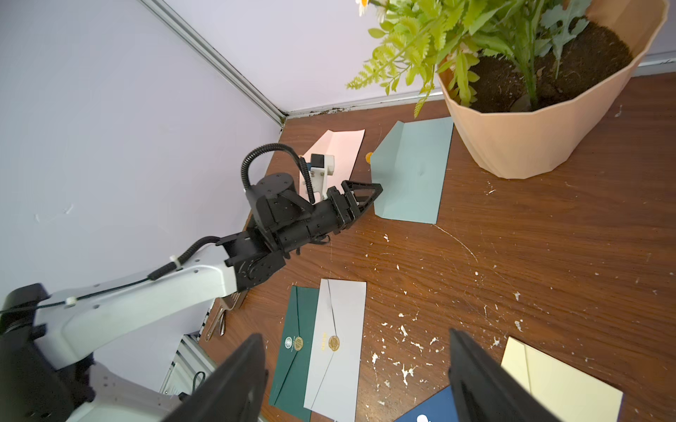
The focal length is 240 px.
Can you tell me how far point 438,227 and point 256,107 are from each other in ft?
2.368

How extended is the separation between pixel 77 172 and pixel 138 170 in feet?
0.335

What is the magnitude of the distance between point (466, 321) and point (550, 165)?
0.866 feet

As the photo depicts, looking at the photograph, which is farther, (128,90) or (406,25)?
(128,90)

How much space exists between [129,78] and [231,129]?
0.257 m

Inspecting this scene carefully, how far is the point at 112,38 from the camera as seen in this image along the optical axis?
53.8cm

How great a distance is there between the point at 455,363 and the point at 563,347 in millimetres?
335

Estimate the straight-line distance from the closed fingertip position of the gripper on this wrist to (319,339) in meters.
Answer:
0.430

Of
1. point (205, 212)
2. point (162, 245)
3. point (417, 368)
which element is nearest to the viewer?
point (417, 368)

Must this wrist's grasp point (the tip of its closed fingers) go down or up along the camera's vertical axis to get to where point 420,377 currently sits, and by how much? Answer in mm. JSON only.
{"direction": "down", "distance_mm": 190}

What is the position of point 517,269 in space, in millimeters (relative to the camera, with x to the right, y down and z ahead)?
(263, 84, 362)

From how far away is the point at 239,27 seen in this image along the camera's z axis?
1.871 feet

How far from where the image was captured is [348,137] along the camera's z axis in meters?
0.692

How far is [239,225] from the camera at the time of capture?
0.817 m

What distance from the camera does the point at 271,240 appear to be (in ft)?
1.192

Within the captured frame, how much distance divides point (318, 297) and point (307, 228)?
0.651ft

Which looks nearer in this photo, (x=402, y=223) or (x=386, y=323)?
(x=386, y=323)

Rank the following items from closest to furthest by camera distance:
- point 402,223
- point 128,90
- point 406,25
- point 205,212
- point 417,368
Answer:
1. point 406,25
2. point 417,368
3. point 402,223
4. point 128,90
5. point 205,212

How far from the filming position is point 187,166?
2.226 ft

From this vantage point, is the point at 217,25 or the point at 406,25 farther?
the point at 217,25

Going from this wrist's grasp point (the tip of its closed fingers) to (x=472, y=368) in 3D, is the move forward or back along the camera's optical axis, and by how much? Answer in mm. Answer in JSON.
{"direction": "back", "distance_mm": 18}

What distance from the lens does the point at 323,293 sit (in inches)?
20.35

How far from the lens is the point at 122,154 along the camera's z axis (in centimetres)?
56.8

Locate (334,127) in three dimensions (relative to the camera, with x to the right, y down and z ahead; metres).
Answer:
(-0.033, -0.244, 0.740)

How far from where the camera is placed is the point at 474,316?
364 mm

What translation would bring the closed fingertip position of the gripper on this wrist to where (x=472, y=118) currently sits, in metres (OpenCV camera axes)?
(0.152, -0.154, 0.189)

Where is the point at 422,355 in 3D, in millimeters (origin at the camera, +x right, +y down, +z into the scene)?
(123, 215, 377)
